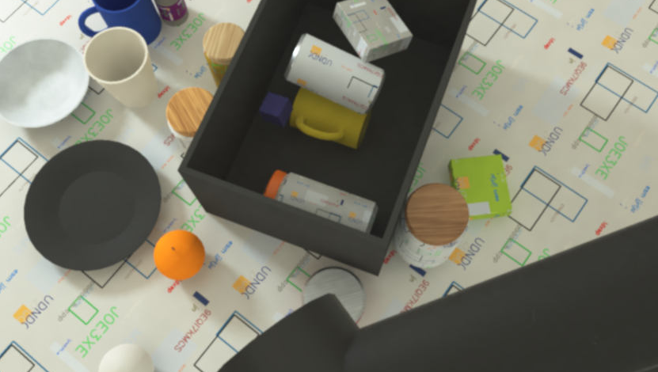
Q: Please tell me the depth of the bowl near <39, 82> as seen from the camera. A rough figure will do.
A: 985 mm
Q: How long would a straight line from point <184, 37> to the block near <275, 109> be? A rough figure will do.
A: 247 mm
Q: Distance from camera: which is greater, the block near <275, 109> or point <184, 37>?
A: point <184, 37>
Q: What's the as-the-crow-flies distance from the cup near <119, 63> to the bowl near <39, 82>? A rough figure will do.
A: 136 mm
